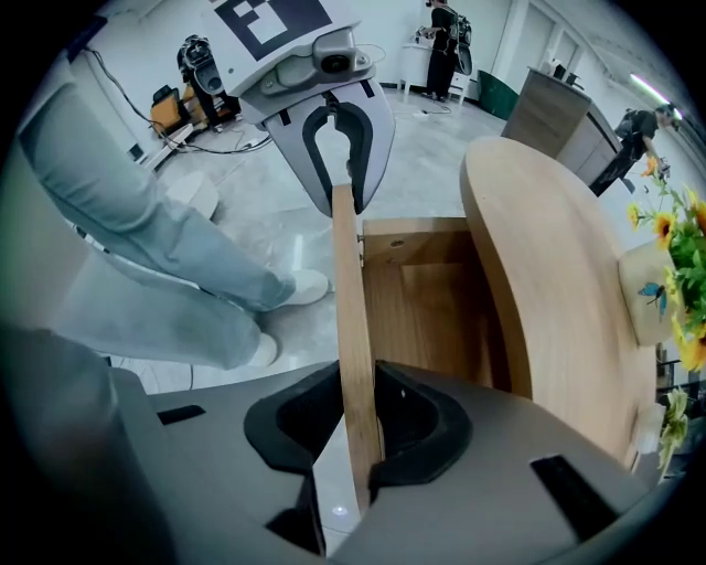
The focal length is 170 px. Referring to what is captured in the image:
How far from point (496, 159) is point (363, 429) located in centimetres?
24.1

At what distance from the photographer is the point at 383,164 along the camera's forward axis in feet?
0.399

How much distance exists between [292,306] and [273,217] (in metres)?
0.422

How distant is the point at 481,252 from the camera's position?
0.092 meters

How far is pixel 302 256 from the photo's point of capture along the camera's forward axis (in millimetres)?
592

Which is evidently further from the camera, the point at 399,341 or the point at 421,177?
the point at 421,177

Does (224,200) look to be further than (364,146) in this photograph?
Yes

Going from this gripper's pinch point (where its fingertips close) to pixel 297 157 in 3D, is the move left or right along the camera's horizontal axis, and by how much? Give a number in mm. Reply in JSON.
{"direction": "left", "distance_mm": 44}

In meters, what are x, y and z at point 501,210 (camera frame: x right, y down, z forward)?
(0.091, -0.046, 0.087)

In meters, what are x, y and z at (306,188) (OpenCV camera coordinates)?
(-0.047, -0.076, 0.123)

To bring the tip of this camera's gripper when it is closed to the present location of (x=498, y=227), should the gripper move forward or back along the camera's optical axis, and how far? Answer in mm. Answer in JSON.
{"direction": "back", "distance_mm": 24}

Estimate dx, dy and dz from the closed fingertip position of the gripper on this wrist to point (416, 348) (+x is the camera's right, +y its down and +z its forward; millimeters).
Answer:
(57, 11, 41)

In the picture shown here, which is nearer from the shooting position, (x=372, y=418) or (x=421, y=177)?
(x=372, y=418)

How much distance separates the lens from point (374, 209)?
68.1cm

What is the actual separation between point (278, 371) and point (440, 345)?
19.96 inches

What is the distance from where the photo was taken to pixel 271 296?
0.457 metres

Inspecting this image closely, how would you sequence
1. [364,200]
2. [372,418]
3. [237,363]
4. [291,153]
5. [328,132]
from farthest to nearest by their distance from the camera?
1. [328,132]
2. [237,363]
3. [364,200]
4. [291,153]
5. [372,418]

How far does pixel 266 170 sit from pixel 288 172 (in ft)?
0.562

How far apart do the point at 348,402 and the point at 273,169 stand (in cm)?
115.0

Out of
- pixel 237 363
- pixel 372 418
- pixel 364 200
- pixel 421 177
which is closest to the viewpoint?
pixel 372 418

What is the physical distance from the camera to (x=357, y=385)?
85mm

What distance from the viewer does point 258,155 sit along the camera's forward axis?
89.2cm

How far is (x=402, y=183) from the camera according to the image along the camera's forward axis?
750mm

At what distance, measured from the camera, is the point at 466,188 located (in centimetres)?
10.6

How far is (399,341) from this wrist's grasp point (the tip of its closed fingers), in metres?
0.060

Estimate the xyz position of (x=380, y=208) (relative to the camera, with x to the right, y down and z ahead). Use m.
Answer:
(0.072, -0.312, 0.684)

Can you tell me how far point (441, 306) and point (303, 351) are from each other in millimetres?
456
